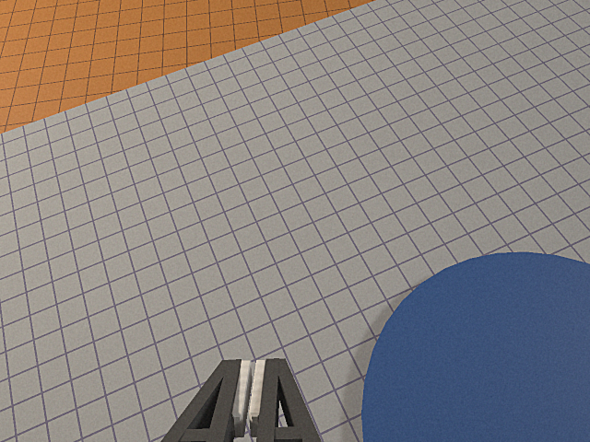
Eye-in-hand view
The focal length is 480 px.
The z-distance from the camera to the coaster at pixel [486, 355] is 13.1 cm.
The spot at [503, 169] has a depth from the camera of 16.5 cm.
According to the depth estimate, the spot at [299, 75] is 19.4 cm from the camera.
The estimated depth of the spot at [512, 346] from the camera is 13.2 cm.
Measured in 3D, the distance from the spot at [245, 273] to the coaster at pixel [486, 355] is 7.4 cm.
